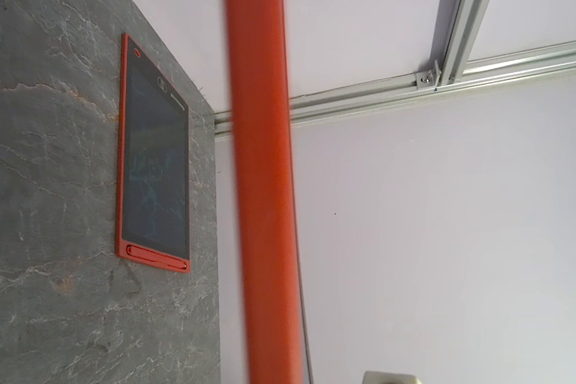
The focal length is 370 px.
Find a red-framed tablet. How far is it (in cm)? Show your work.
Position in the image: (153, 241)
Opposite edges: (153, 63), (153, 266)
Size in pixels = 266 - 63 = 203 px
True size ≈ 22.3 cm
Distance = focal length * true size / size in pixels = 370 * 22.3 / 203 = 40.6 cm
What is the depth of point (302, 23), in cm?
49.9
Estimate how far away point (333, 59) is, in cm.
57.2
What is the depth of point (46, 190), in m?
0.270
